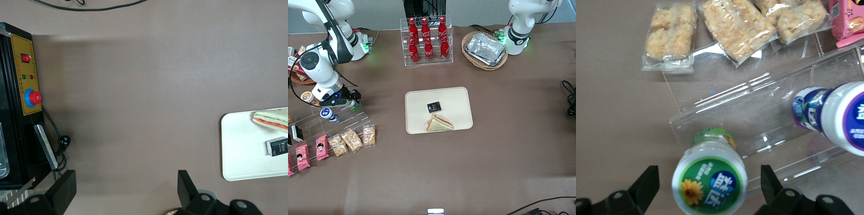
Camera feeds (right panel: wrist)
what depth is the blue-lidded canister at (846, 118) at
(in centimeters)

The depth is 11.9 centimeters.

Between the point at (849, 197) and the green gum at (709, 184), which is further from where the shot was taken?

The point at (849, 197) is more distant.

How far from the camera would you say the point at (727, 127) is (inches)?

About 8.5 inches from the camera.

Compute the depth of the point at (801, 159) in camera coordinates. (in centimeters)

I'd say 29.1 centimeters.

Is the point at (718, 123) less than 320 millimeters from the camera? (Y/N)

Y

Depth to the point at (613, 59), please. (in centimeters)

Somewhere near 28.0 centimeters.

